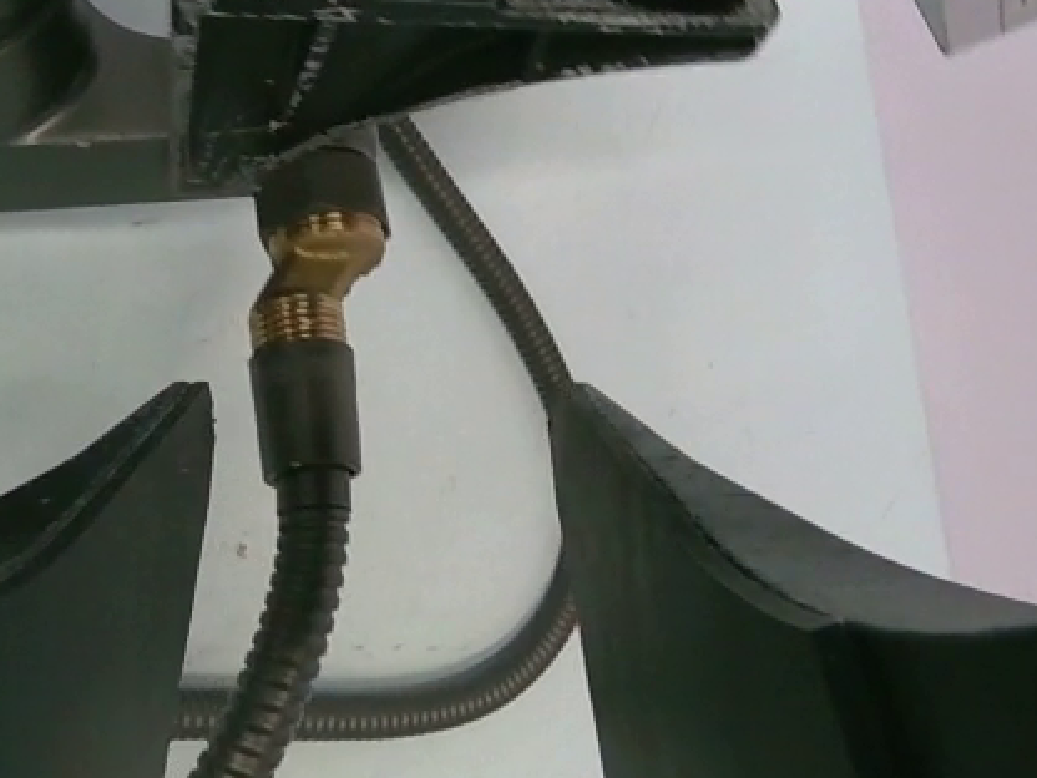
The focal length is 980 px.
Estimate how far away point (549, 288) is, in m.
0.39
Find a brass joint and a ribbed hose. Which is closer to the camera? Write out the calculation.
Brass joint: at (322, 255), depth ≈ 20.4 cm
Ribbed hose: at (467, 694), depth ≈ 34.0 cm
Comparison: 20.4 < 34.0
Closer: brass joint
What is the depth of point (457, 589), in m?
0.35
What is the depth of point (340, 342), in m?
0.20
